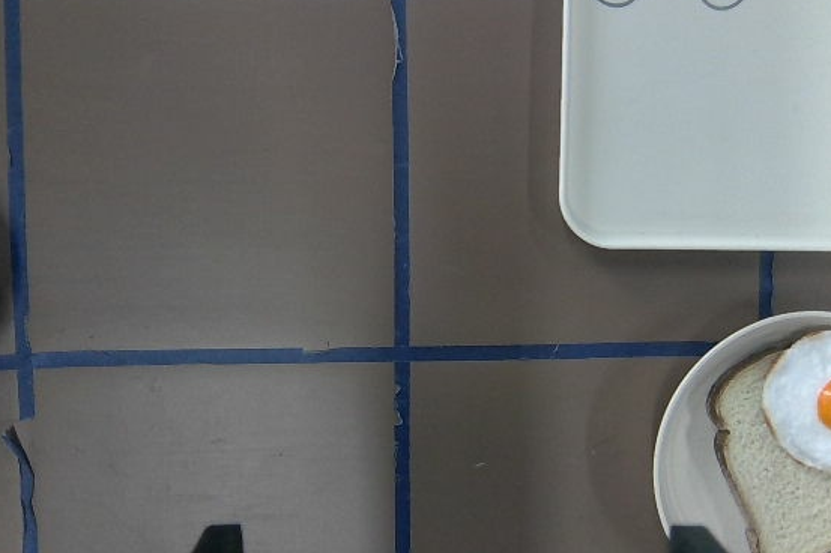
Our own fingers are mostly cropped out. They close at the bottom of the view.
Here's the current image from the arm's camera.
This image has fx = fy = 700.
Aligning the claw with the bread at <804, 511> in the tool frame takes 25 centimetres right and 12 centimetres down.
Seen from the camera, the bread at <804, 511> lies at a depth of 45 centimetres.
